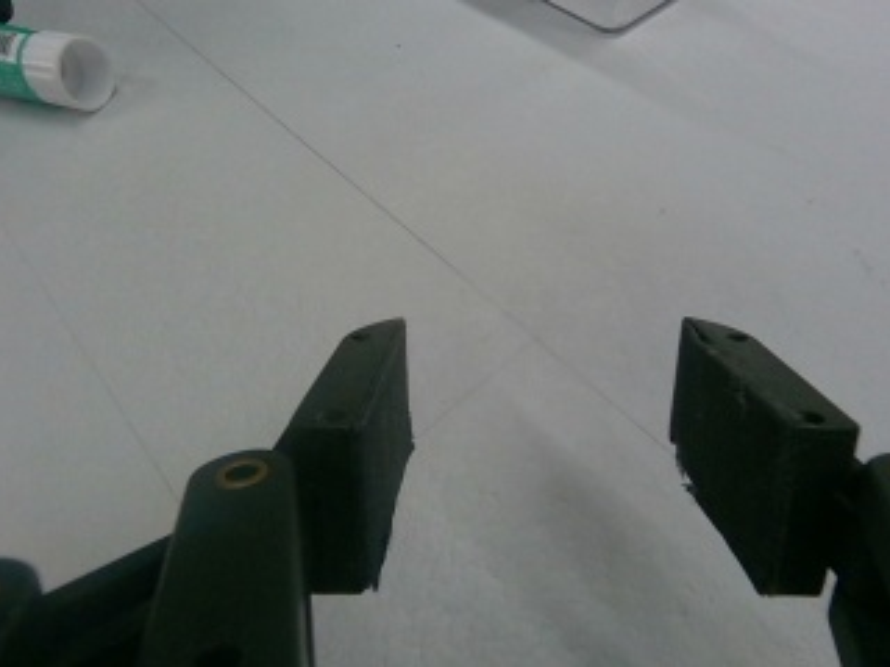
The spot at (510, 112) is 0 mm above the table.
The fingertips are 40 mm off the table.
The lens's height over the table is 139 mm.
